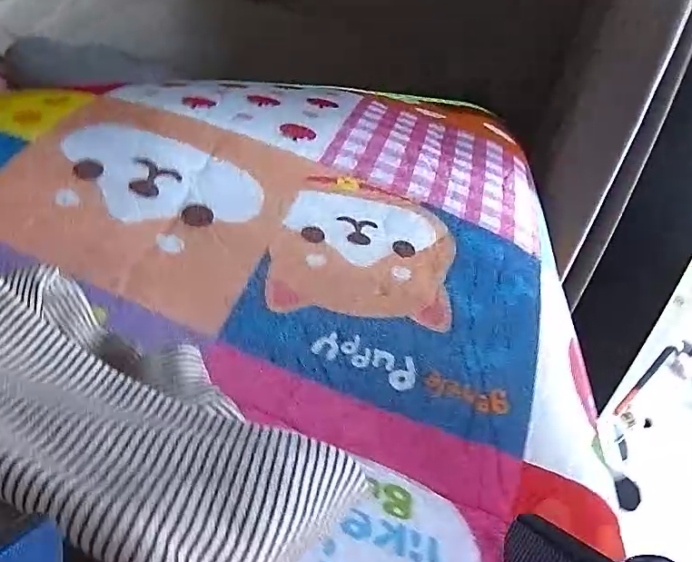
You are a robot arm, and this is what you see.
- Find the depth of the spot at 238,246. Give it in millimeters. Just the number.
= 459
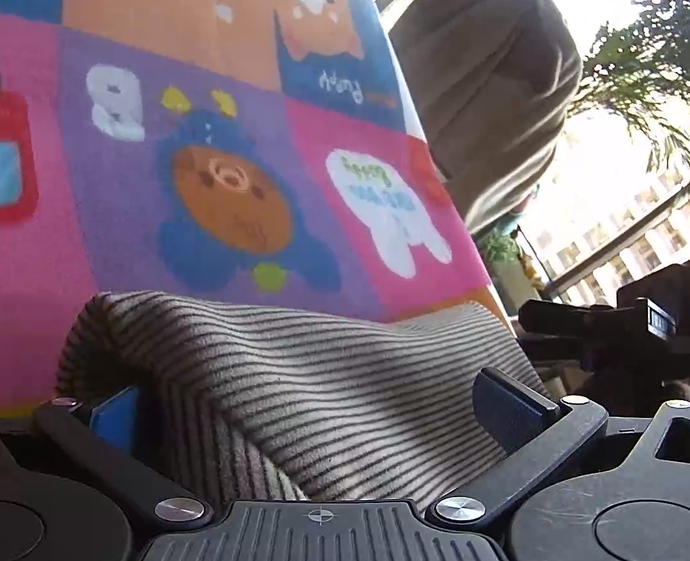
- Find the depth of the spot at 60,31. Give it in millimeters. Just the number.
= 203
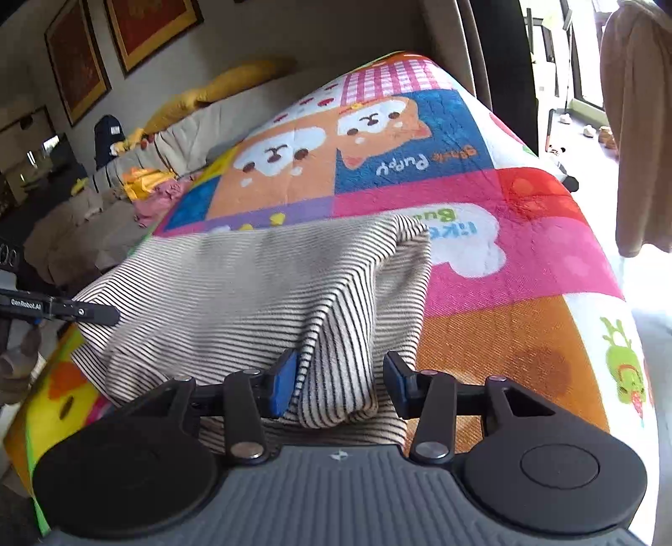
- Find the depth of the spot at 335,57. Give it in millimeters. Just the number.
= 1122
